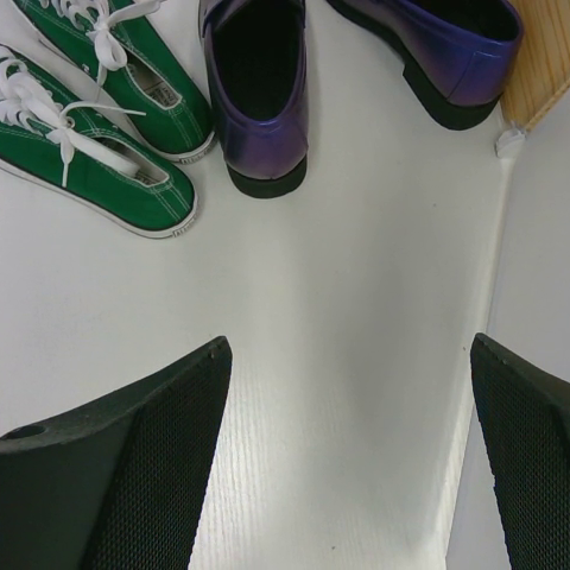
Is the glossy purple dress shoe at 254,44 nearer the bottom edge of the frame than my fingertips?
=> No.
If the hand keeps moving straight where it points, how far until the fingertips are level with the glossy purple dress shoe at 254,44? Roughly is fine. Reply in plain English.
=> The approach depth from the fingertips to the glossy purple dress shoe at 254,44 is about 0.32 metres.
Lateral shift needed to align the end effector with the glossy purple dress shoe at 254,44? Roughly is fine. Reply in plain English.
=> For the fingers to line up with the glossy purple dress shoe at 254,44, the hand should shift 0.08 metres left.
